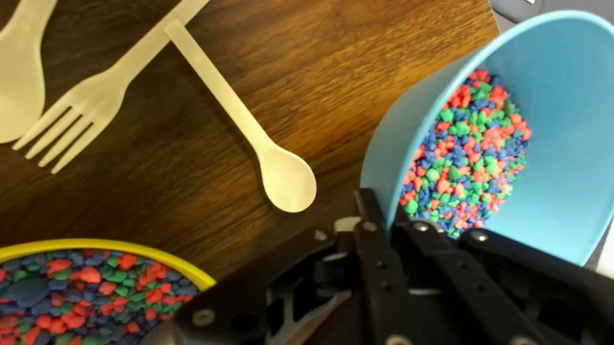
The spot at pixel (332, 117) appears at a camera distance of 26.4 cm.
Compared with the spot at pixel (70, 94), the spot at pixel (300, 28) is farther from the lens by 5.3 cm.
Subtracting the depth of the spot at pixel (104, 262) from that of the spot at pixel (89, 212) gives 3.1 cm.
The spot at pixel (16, 179) sits 18.5 cm from the camera.
The distance from the camera to the spot at pixel (564, 283) is 9.6 cm.
